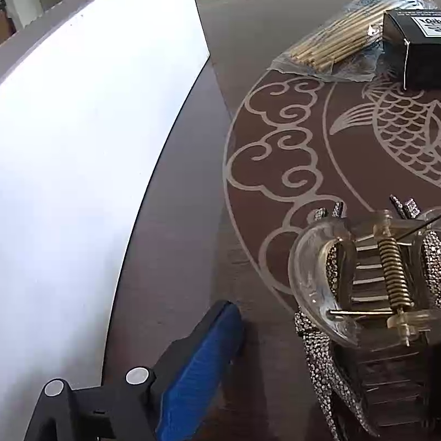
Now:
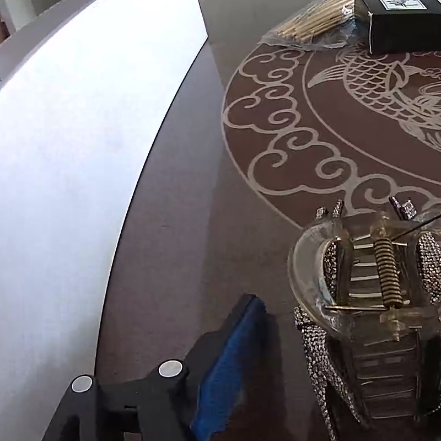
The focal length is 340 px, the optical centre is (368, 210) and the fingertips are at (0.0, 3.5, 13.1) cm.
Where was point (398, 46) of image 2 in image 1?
[435, 79]
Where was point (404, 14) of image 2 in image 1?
out of view
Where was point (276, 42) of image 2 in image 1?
[289, 69]
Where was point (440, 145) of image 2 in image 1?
out of view
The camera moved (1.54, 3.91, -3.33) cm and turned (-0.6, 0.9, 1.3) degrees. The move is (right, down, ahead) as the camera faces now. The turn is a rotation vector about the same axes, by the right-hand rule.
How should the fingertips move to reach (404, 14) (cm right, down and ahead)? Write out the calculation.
Match in image 1: out of view, so can't triangulate
Estimated depth ≈ 21.0 cm
Right of the camera ≈ 2.6 cm
Down from the camera ≈ -13.9 cm
Offset = (right, down, depth) - fingertips = (2.6, -13.9, 21.0) - (0.0, 3.5, 13.1) = (2.6, -17.4, 7.9) cm
Between the fingers? no
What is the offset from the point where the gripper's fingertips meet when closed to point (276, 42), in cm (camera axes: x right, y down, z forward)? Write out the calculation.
Match in image 1: (289, 69)
Lens distortion: too large to triangulate
Estimated depth ≈ 24.2 cm
Right of the camera ≈ -7.4 cm
Down from the camera ≈ -13.5 cm
Offset = (right, down, depth) - fingertips = (-7.4, -13.5, 24.2) - (0.0, 3.5, 13.1) = (-7.4, -17.0, 11.1) cm
Between the fingers? no
